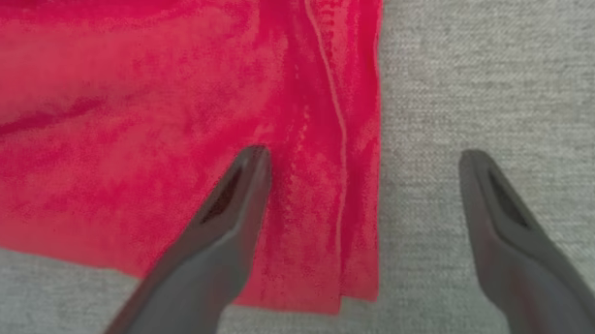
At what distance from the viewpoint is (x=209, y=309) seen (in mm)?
80

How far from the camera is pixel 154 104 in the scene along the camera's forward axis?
0.13 meters

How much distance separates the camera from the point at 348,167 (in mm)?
116

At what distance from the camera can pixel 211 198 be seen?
0.09 m

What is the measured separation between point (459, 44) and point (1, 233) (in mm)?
137

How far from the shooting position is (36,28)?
0.14m

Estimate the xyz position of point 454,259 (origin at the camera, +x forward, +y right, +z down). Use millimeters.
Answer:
(115, 38, 23)

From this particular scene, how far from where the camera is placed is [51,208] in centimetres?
14.0

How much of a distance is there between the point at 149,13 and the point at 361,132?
0.06 meters

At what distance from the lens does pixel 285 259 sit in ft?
0.41

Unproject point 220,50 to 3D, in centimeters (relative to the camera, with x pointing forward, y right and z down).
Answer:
(12.1, -1.9, -3.0)

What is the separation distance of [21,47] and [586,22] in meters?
0.15

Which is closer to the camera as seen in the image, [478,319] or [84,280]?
[478,319]

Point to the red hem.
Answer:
(327, 88)

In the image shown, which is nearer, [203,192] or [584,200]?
[584,200]

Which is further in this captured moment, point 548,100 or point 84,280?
point 84,280

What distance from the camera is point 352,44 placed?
0.369 ft
